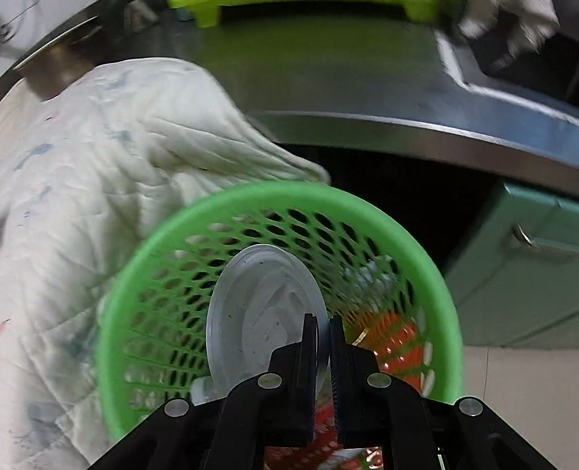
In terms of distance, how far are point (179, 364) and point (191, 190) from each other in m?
0.181

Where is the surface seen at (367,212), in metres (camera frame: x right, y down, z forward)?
(0.058, -0.017, 0.216)

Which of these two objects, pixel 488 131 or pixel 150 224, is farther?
pixel 150 224

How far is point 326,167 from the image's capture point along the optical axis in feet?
0.856

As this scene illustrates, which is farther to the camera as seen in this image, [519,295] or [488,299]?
[488,299]

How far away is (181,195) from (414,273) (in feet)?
0.756

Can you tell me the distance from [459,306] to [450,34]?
1.357ft

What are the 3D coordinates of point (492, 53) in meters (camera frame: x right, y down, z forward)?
(0.207, -0.198, 0.217)

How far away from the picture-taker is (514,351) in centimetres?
68.3

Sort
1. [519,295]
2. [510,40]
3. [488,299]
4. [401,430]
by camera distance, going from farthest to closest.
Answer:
[488,299], [519,295], [510,40], [401,430]

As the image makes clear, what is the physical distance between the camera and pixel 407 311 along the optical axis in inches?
8.52

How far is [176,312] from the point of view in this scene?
27.9 centimetres

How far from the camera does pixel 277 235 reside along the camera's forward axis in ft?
0.922

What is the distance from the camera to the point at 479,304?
408 mm

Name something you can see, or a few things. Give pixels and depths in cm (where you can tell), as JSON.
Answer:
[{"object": "steel counter", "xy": [367, 80], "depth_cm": 21.1}, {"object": "green mesh trash basket", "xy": [435, 287]}, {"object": "white plastic lid", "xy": [261, 307], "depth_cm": 15.9}]

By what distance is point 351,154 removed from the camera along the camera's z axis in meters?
0.243

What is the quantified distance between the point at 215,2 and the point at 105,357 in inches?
17.01

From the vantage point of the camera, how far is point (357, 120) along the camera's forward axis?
190 mm
